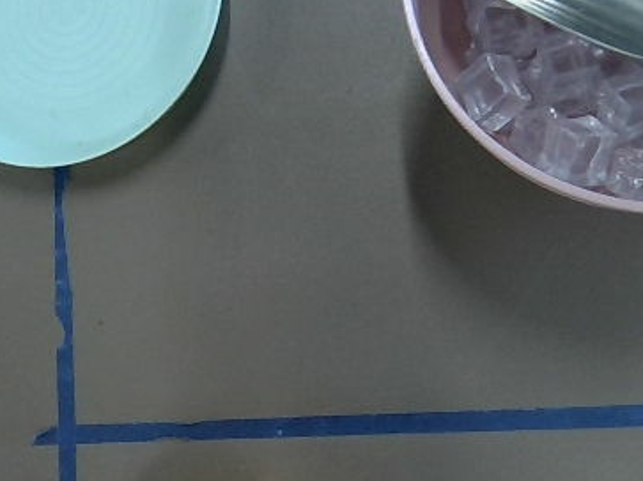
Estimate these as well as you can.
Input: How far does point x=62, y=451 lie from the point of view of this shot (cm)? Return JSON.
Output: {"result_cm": 41.5}
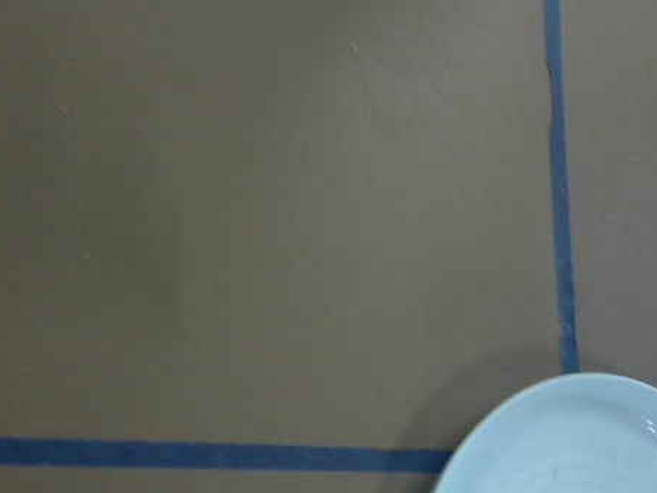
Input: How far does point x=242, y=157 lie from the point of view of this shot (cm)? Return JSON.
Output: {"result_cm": 29.7}
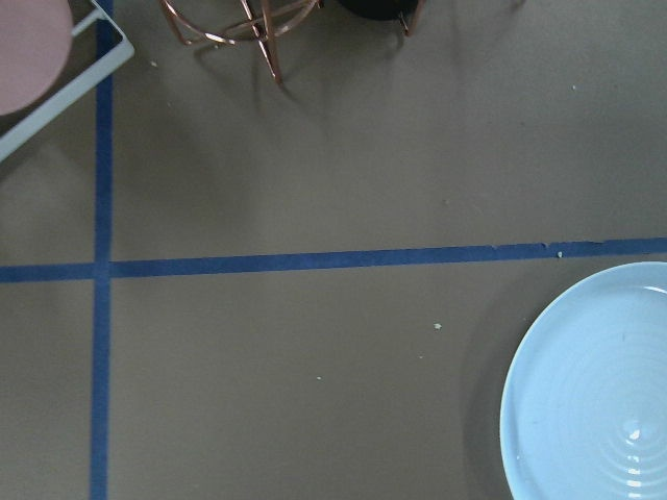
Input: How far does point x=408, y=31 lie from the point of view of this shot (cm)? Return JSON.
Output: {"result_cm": 30.7}
